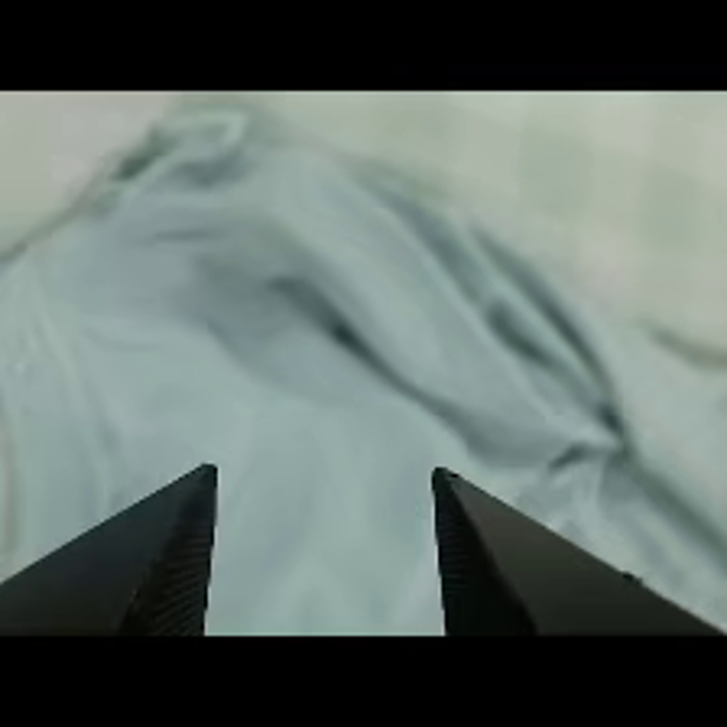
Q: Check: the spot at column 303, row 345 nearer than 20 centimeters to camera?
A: No.
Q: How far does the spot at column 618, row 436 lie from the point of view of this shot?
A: About 38.4 centimeters.
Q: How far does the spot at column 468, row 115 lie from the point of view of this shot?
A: About 32.0 centimeters.
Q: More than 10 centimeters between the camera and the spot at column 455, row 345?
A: Yes.
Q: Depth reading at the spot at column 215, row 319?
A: About 27.5 centimeters.
